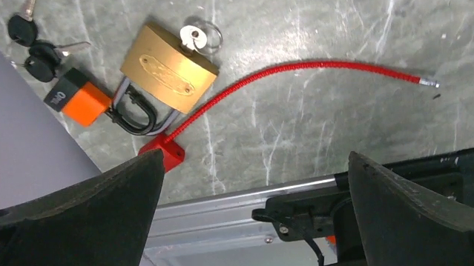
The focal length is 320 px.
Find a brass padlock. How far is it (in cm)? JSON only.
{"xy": [173, 72], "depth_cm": 25.5}
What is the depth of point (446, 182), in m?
0.31
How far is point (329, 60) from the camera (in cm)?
25.6
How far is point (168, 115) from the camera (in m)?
0.30
